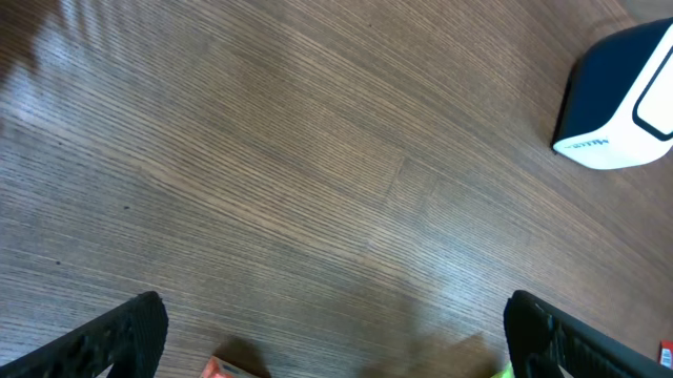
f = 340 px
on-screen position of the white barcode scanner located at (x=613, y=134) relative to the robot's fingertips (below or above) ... above
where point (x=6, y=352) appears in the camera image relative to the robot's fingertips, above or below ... below
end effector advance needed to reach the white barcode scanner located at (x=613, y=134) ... 21.5 centimetres
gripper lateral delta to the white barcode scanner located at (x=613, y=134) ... right by 24.1 centimetres
